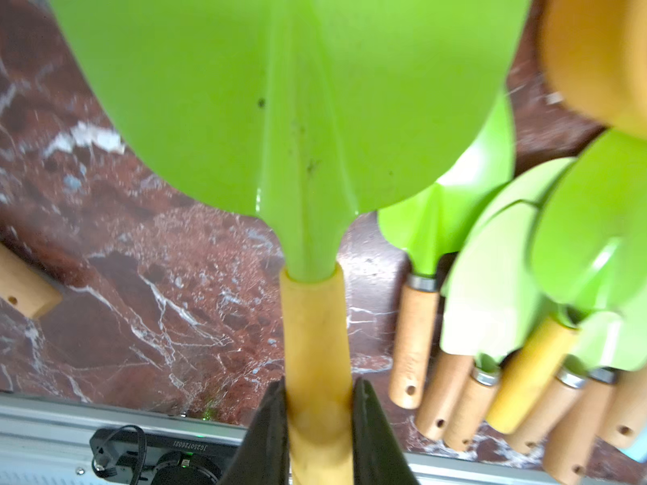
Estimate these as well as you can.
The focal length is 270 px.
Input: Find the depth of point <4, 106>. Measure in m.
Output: 0.162
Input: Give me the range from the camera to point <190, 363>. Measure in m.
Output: 0.235
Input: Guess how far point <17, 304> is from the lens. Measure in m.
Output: 0.187
